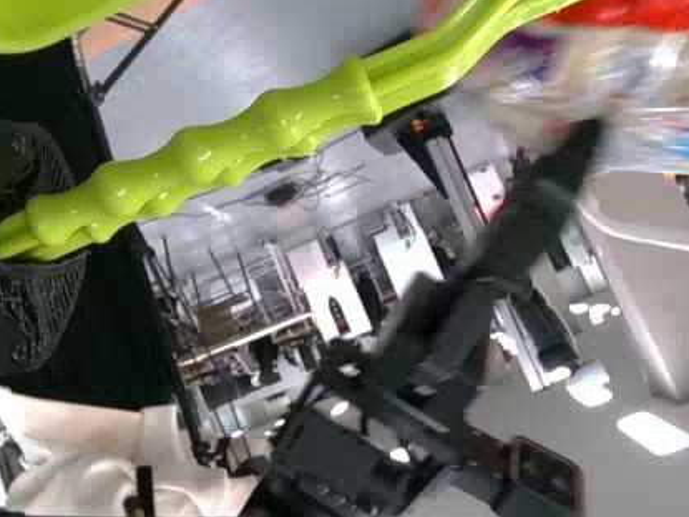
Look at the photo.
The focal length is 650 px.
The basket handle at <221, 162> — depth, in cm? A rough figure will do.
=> ~16 cm.
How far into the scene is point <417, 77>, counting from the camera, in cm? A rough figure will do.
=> ~17 cm.
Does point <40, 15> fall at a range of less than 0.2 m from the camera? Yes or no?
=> No.
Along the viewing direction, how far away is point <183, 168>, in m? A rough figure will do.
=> ~0.16 m.
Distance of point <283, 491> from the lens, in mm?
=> ~385 mm.
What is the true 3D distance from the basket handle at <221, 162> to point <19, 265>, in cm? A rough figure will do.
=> ~7 cm.
